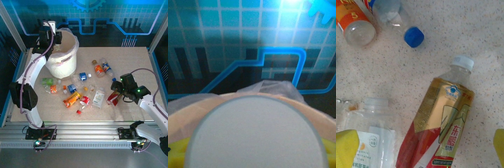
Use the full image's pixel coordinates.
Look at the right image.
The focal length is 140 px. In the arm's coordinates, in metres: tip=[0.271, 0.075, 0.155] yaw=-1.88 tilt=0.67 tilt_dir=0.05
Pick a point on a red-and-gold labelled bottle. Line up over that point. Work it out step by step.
Red-and-gold labelled bottle: at (444, 129)
Going straight down, the gripper lands at: (442, 123)
Offset right in the picture: about 0.002 m
Offset up in the picture: about -0.008 m
Picture right, in the arm's axes = (cos(yaw), sin(yaw)) = (cos(-1.88), sin(-1.88)) = (-0.304, -0.953)
Picture up, in the arm's axes = (-sin(yaw), cos(yaw)) = (0.953, -0.304)
Move = offset right * picture right + offset up * picture up = 0.002 * (-0.304, -0.953) + (-0.008) * (0.953, -0.304) = (-0.008, 0.001) m
Goal = tip + move = (0.271, 0.075) + (-0.008, 0.001) = (0.263, 0.076) m
Distance to move = sqrt((-0.008)^2 + 0.001^2) = 0.008 m
Lined up before moving (within 0.02 m)? 0.008 < 0.02, so yes
